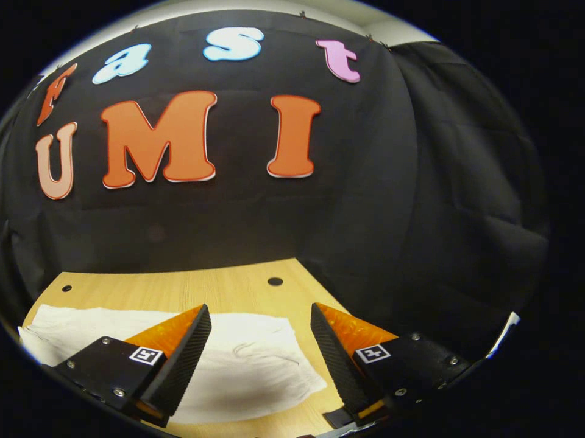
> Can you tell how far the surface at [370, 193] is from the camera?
65.8 cm.
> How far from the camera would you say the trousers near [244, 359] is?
29.9 cm.
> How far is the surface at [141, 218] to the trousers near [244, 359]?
56.3 cm.
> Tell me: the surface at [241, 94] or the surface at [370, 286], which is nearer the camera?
The surface at [241, 94].
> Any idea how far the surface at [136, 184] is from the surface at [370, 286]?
97.3 cm.
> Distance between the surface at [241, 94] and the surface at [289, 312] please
71.7 cm.
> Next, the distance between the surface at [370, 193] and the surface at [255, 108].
49.4 cm.
